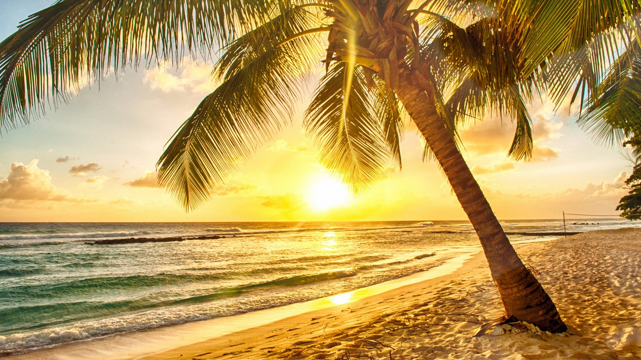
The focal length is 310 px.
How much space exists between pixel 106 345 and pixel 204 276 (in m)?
5.43

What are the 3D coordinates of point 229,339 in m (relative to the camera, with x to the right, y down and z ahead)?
(-1.40, 2.45, 4.81)

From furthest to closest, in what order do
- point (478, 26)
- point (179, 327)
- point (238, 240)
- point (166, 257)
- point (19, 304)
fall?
point (238, 240), point (166, 257), point (19, 304), point (179, 327), point (478, 26)

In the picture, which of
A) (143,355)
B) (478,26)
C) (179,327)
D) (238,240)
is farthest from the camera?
(238,240)

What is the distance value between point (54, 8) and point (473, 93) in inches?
179

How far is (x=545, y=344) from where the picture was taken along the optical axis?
2521 mm

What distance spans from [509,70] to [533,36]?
1.22 m

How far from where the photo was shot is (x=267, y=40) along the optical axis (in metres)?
3.62

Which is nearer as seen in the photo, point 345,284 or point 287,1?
point 287,1

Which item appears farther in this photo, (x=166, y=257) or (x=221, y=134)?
(x=166, y=257)

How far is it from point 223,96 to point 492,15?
2.83 meters

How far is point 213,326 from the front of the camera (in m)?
5.65

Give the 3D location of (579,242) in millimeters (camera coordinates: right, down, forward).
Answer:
(10417, 2529, 12578)

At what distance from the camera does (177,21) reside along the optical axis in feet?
7.63

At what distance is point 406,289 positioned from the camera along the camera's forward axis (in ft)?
24.0

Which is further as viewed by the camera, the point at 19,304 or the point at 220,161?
the point at 19,304

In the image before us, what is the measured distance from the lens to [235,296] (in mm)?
7910

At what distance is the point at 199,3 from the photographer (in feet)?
7.73

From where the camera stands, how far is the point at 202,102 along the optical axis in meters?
3.64

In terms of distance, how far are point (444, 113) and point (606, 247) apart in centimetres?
1045

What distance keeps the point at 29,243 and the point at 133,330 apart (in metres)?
24.4

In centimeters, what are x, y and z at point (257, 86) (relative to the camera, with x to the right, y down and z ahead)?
(-72, -107, 359)

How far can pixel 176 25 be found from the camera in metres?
2.34
